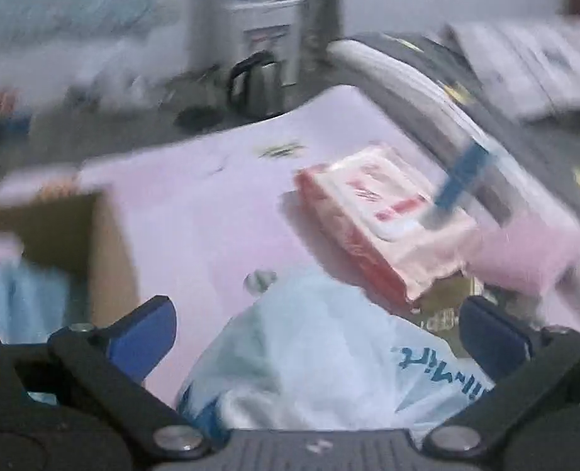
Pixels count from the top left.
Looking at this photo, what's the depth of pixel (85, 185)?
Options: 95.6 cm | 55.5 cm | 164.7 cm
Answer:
55.5 cm
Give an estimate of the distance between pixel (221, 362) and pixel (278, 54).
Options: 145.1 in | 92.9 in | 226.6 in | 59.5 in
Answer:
59.5 in
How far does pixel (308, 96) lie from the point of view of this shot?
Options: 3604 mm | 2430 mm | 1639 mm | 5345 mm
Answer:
1639 mm
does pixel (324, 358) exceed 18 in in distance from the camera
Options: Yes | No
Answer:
No
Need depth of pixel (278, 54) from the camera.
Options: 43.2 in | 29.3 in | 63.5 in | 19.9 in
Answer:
63.5 in
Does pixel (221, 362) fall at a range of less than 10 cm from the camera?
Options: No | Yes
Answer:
No
